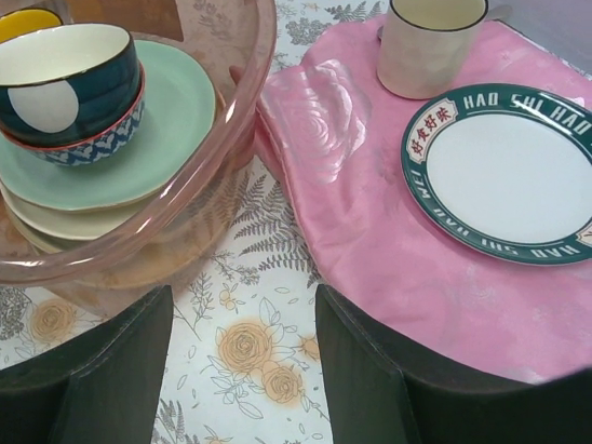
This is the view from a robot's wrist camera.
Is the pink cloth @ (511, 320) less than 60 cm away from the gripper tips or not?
Yes.
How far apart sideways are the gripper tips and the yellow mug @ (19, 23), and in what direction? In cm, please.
Left by 23.6 cm.
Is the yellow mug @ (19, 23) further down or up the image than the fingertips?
Up.
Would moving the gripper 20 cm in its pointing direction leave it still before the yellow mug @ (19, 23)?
Yes.
